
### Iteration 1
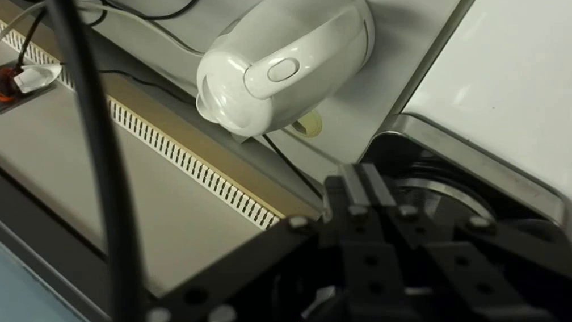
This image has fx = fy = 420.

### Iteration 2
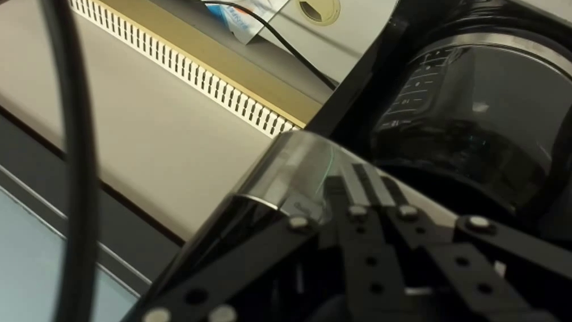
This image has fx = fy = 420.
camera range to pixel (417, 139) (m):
0.24
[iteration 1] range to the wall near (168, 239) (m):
0.68
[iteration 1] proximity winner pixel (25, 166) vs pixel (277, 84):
pixel (277, 84)
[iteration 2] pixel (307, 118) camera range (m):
0.57
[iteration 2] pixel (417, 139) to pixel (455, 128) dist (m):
0.02
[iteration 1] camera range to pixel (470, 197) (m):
0.39
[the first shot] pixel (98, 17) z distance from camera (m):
0.87
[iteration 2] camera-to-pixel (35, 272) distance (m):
0.55
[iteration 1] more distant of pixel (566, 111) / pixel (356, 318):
pixel (566, 111)
